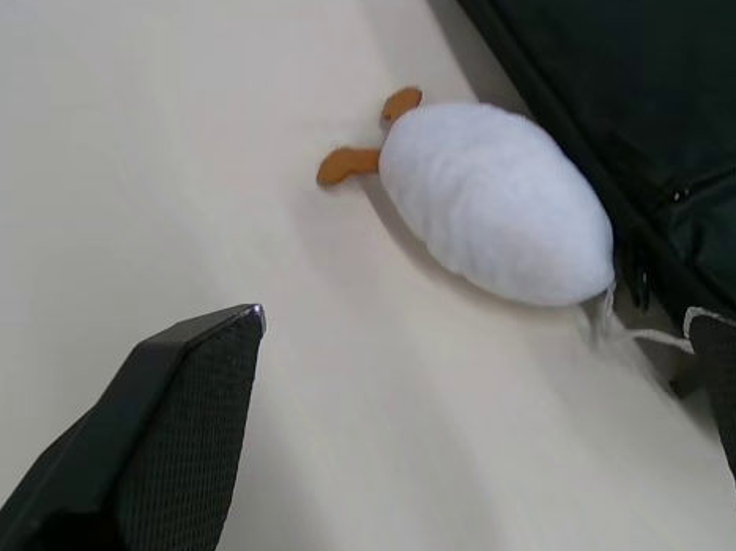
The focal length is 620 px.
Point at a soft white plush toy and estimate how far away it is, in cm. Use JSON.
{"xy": [476, 178], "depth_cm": 21.4}
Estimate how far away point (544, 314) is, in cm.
21.3
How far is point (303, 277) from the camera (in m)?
0.218
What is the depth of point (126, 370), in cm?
7.1
